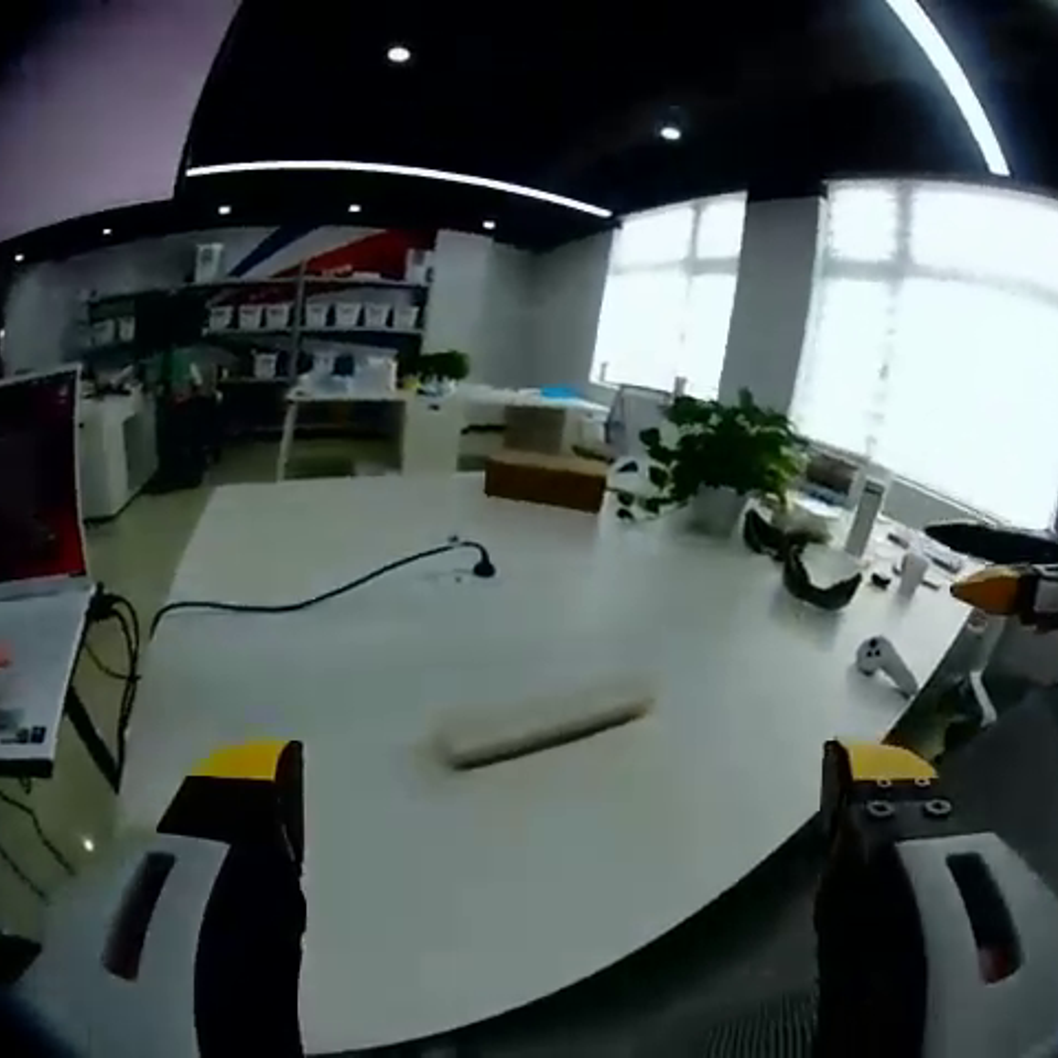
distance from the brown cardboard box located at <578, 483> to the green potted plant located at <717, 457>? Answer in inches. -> ~13.7 inches
